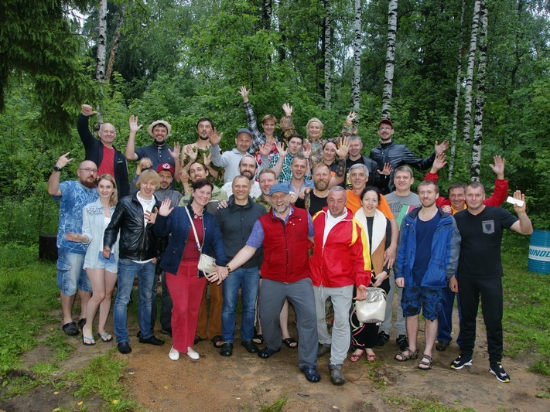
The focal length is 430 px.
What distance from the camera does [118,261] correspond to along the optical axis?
5.20 metres

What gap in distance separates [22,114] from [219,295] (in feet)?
31.6

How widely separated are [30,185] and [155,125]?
22.1 ft

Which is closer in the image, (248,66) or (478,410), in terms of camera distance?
(478,410)

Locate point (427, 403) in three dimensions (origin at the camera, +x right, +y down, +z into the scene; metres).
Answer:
(1.53, 1.99, 4.30)

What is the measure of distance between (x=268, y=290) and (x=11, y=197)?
33.8 ft

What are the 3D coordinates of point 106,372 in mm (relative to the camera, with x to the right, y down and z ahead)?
(-1813, 1789, 4635)

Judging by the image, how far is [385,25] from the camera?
23550mm

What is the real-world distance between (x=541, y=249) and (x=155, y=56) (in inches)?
904

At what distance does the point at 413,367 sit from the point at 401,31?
70.4 feet

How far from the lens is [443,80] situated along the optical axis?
21.3 metres

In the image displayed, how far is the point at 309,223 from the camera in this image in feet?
16.7

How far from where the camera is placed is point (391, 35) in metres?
12.6

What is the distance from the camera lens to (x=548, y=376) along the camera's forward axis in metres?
5.09

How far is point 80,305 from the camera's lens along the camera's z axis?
6.66 meters

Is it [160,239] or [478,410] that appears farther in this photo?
[160,239]

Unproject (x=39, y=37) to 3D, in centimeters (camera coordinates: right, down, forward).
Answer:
(-341, -245, 626)

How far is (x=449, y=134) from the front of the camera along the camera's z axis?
16543 millimetres

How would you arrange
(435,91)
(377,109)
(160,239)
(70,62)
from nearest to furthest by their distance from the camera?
(160,239) → (70,62) → (377,109) → (435,91)

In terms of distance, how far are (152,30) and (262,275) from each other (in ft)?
41.2

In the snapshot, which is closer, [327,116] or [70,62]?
[70,62]

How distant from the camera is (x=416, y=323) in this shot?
5.33m

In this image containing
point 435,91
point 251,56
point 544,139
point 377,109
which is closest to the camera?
point 251,56
